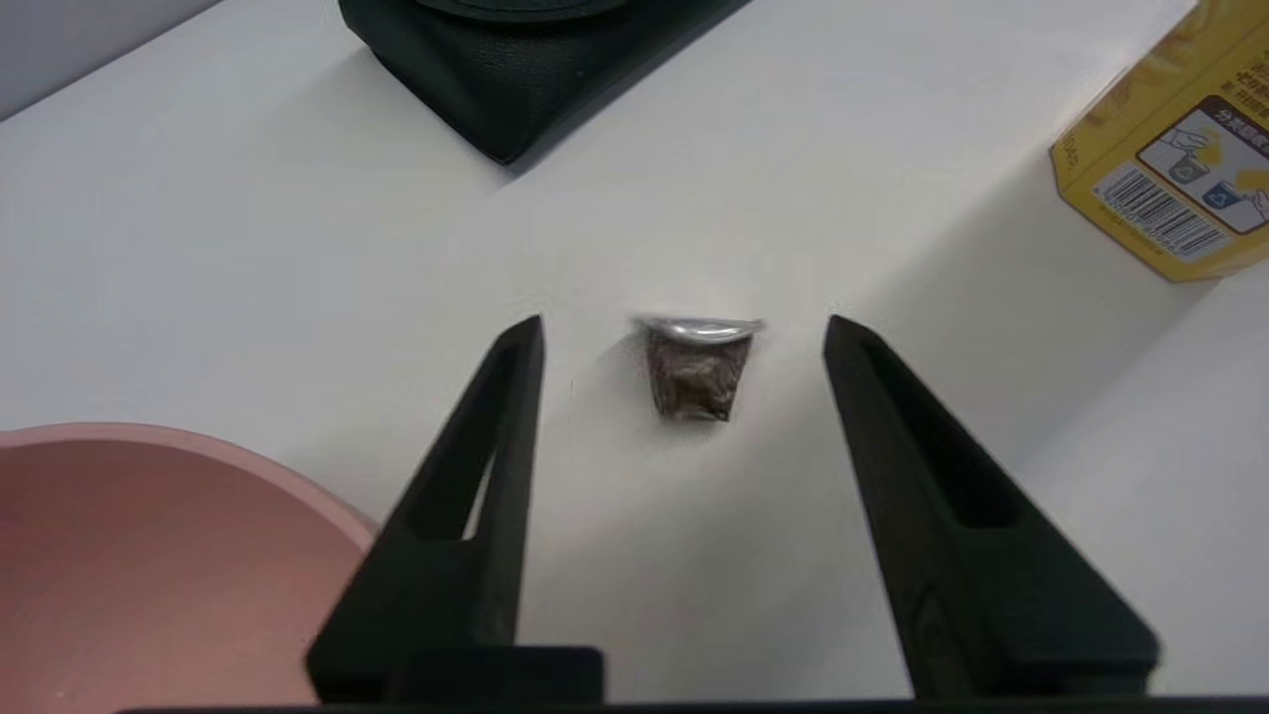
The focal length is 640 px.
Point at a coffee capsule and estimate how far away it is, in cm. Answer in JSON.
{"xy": [696, 373], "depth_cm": 16.8}
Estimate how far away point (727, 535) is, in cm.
17.1
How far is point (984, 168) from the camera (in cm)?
19.2
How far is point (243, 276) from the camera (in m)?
0.195
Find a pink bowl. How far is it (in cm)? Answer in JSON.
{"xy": [149, 536], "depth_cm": 13.7}
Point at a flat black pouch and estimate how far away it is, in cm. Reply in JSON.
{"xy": [515, 59], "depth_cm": 18.4}
